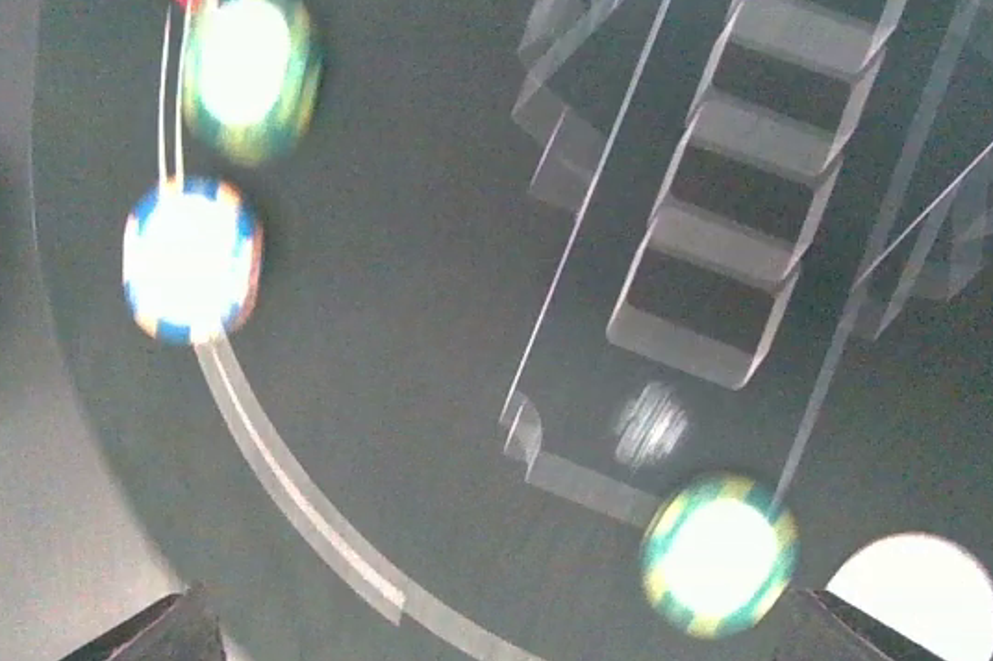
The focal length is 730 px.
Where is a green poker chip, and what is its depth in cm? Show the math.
Pixel: (254, 60)
Opposite edges: (183, 58), (319, 79)
Apparent span = √((319 - 183)² + (79 - 58)²) = 138 px
Physical span ≈ 4.0 cm
Distance from the camera = focal length · physical span / apparent span = 730 · 4.0 / 138 = 21.2 cm
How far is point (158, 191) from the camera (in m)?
0.215
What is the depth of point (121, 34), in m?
0.232
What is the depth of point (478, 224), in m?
0.222
